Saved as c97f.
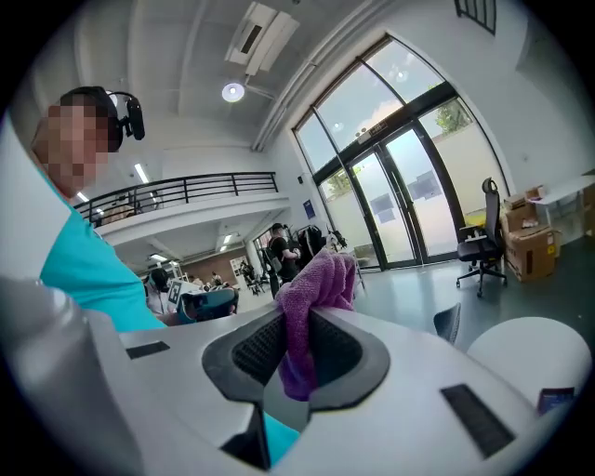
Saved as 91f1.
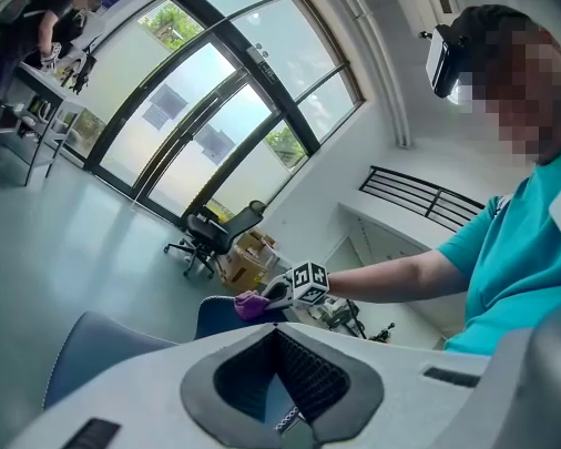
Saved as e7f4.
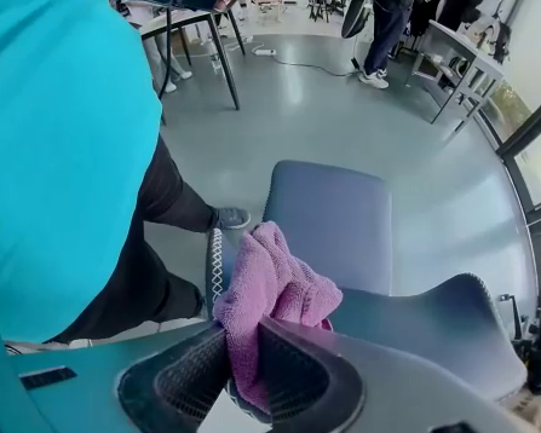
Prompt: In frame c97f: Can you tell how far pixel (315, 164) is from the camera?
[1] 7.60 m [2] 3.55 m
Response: [2]

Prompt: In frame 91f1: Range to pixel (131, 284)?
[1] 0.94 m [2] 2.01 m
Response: [1]

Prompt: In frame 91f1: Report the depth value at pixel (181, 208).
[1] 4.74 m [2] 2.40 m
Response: [2]

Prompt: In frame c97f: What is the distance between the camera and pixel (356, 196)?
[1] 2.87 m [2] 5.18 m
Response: [1]

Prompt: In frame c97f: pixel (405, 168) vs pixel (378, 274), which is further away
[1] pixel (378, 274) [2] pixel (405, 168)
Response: [1]

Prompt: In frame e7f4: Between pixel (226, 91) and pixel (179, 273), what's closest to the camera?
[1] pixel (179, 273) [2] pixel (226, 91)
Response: [1]

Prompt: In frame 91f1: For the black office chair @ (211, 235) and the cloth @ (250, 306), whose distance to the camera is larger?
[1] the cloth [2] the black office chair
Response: [2]

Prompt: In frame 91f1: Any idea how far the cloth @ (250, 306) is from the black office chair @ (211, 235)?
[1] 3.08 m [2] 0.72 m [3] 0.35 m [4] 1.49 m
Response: [4]

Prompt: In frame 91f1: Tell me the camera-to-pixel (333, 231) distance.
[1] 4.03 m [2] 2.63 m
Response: [1]

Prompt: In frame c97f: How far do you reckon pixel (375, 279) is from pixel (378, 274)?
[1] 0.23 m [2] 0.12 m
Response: [1]

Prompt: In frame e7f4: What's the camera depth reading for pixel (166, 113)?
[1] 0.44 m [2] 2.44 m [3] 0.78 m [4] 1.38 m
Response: [4]

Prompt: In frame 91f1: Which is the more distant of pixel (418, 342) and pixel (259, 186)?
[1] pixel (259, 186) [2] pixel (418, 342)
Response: [2]

